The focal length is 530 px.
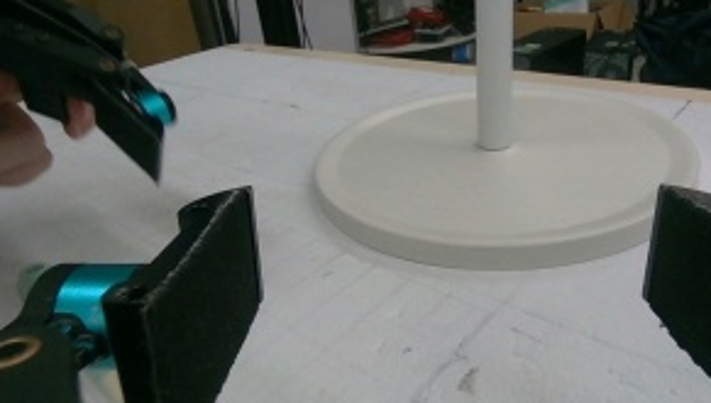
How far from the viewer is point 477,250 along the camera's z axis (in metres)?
0.213

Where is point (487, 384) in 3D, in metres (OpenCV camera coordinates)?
(0.041, 0.056, 0.160)

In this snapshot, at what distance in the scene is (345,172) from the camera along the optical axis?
0.291 meters

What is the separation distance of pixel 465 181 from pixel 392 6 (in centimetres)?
305.0

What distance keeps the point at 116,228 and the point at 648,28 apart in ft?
3.669

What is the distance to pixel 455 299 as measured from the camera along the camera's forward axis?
199 millimetres

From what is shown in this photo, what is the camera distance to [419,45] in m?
2.816

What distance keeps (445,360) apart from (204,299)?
112 millimetres

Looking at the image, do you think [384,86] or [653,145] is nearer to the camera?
[653,145]

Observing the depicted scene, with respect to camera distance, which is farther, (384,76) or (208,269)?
(384,76)

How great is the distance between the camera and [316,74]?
0.537 meters

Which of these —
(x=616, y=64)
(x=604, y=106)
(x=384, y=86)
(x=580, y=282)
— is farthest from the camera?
(x=616, y=64)

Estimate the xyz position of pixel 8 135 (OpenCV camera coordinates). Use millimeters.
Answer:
(-150, -29, 241)

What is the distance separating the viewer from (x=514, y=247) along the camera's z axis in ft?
0.684

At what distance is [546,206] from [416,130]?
12.1 cm

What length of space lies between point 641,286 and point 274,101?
1.178 ft

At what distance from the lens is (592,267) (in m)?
0.203

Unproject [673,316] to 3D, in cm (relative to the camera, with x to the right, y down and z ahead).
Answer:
(5.7, 2.1, 9.1)

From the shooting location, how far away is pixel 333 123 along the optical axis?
398 mm

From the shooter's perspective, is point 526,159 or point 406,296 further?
point 526,159

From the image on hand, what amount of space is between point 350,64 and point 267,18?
1.028 m

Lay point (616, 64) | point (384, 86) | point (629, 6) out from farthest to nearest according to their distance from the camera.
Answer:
point (629, 6) → point (616, 64) → point (384, 86)

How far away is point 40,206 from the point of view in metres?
0.342
